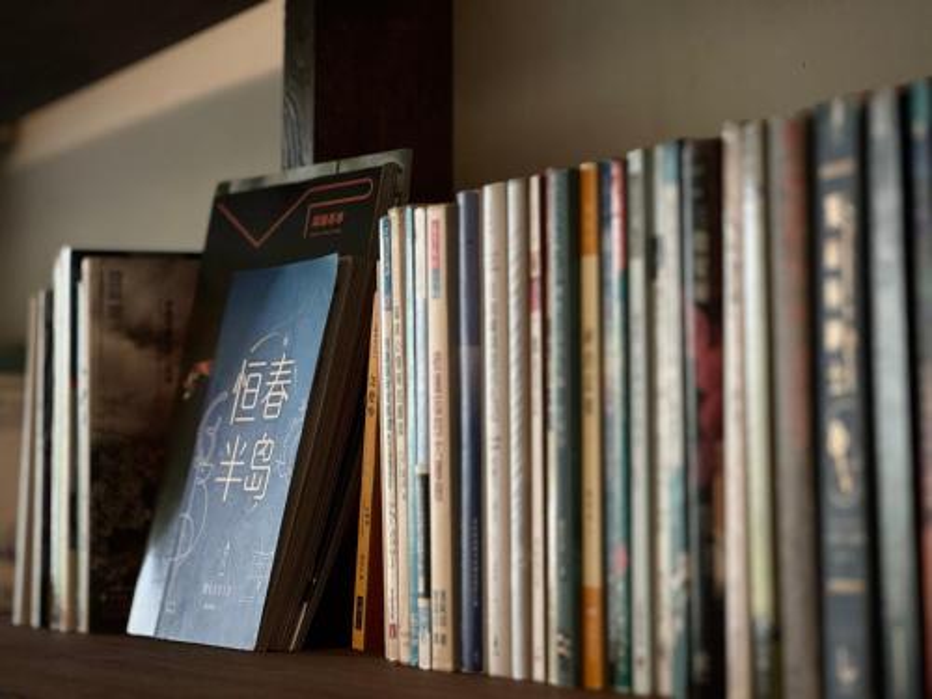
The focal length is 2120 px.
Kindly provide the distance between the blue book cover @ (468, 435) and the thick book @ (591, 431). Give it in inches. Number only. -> 2.8
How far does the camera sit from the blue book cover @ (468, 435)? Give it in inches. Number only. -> 35.7
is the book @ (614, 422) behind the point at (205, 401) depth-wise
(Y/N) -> N.
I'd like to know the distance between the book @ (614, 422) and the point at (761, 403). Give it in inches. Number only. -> 3.0
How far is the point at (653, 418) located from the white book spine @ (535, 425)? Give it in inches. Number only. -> 2.5
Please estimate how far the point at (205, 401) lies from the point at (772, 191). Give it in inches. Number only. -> 15.6
